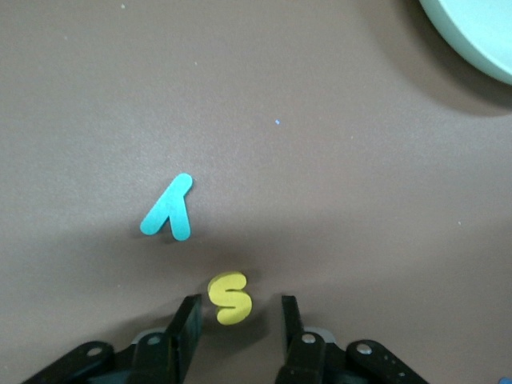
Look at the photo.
In the tool frame, the pale green plate at pixel (481, 32) is offset from the fingertips by 15.0 cm right, 16.1 cm up and 4.3 cm forward.
